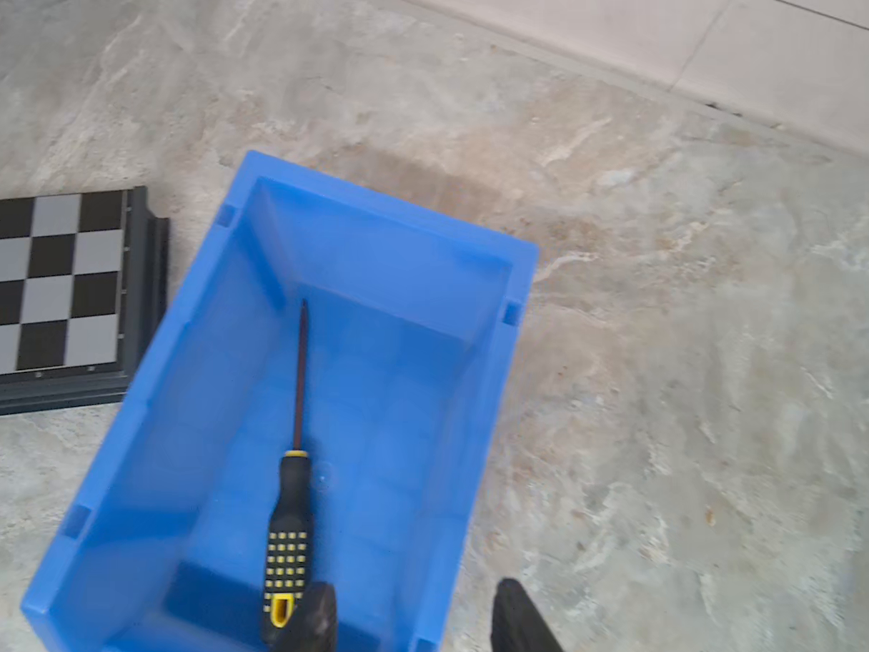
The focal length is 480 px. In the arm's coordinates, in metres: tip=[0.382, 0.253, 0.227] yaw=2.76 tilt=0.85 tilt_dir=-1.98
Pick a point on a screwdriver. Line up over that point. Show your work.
Screwdriver: at (289, 525)
Going straight down, the gripper lands at: (405, 546)
Offset right in the picture ≈ -0.064 m
Offset up in the picture ≈ 0.010 m
Picture right, in the arm's axes = (cos(yaw), sin(yaw)) = (cos(2.76), sin(2.76)) = (-0.928, 0.372)
Picture up, in the arm's axes = (-sin(yaw), cos(yaw)) = (-0.372, -0.928)
Move = offset right × picture right + offset up × picture up = -0.064 × (-0.928, 0.372) + 0.010 × (-0.372, -0.928) = (0.056, -0.033) m
Goal = tip + move = (0.382, 0.253) + (0.056, -0.033) = (0.438, 0.220) m
Distance to move = √(0.056² + (-0.033)²) = 0.065 m
Lined up to begin with (within 0.02 m)? 0.065 ≥ 0.02, so no
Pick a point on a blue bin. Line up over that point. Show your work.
Blue bin: at (141, 603)
Going straight down, the gripper lands at: (405, 546)
Offset right in the picture ≈ -0.136 m
Offset up in the picture ≈ -0.026 m
Picture right, in the arm's axes = (cos(yaw), sin(yaw)) = (cos(2.76), sin(2.76)) = (-0.928, 0.372)
Picture up, in the arm's axes = (-sin(yaw), cos(yaw)) = (-0.372, -0.928)
Move = offset right × picture right + offset up × picture up = -0.136 × (-0.928, 0.372) + (-0.026) × (-0.372, -0.928) = (0.136, -0.026) m
Goal = tip + move = (0.382, 0.253) + (0.136, -0.026) = (0.518, 0.227) m
Distance to move = √(0.136² + (-0.026)²) = 0.138 m
Lined up to begin with (within 0.02 m)? 0.138 ≥ 0.02, so no
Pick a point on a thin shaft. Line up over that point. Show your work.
Thin shaft: at (304, 302)
Going straight down, the gripper lands at: (405, 546)
Offset right in the picture ≈ -0.071 m
Offset up in the picture ≈ 0.140 m
Picture right, in the arm's axes = (cos(yaw), sin(yaw)) = (cos(2.76), sin(2.76)) = (-0.928, 0.372)
Picture up, in the arm's axes = (-sin(yaw), cos(yaw)) = (-0.372, -0.928)
Move = offset right × picture right + offset up × picture up = -0.071 × (-0.928, 0.372) + 0.140 × (-0.372, -0.928) = (0.014, -0.156) m
Goal = tip + move = (0.382, 0.253) + (0.014, -0.156) = (0.396, 0.097) m
Distance to move = √(0.014² + (-0.156)²) = 0.157 m
Lined up to begin with (within 0.02 m)? 0.157 ≥ 0.02, so no
